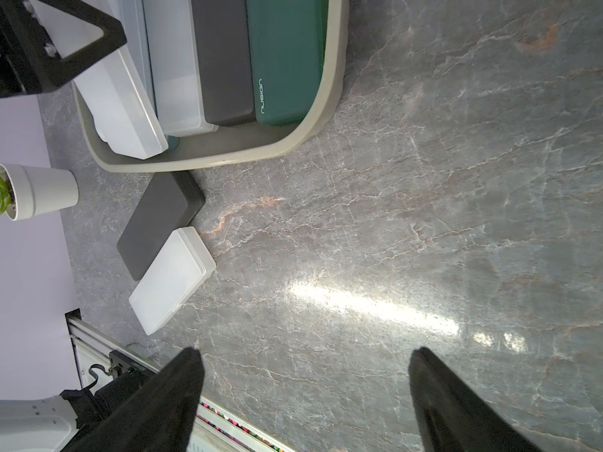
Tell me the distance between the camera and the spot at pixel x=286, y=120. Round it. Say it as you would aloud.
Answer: twenty-two centimetres
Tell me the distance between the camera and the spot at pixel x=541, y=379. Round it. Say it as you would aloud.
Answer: nineteen centimetres
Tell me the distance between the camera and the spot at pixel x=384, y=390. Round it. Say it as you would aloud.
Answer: twenty-five centimetres
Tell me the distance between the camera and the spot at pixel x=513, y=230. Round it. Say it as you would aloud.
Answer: eighteen centimetres
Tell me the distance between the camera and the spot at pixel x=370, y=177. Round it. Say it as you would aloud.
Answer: twenty-two centimetres
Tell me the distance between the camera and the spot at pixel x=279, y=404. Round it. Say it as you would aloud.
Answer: thirty-three centimetres
